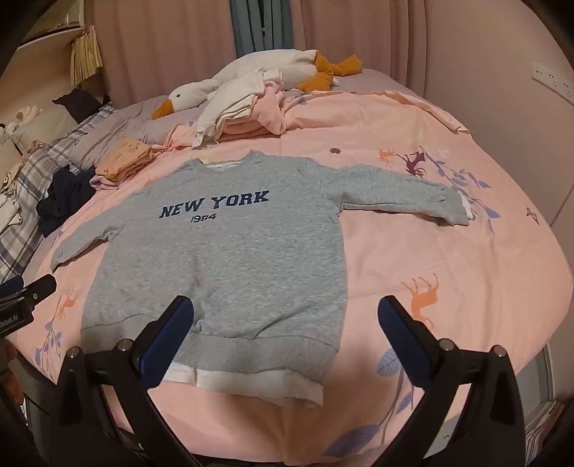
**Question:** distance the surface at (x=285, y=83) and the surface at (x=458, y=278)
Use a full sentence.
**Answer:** The distance separating the surface at (x=285, y=83) and the surface at (x=458, y=278) is roughly 86.1 cm.

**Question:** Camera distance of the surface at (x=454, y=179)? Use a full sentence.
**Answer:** Looking through the camera, the surface at (x=454, y=179) is about 41.5 cm away.

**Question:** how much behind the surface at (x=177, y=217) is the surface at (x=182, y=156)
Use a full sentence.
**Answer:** The distance from the camera to the surface at (x=182, y=156) minus the distance to the surface at (x=177, y=217) comes out to 16.3 cm.

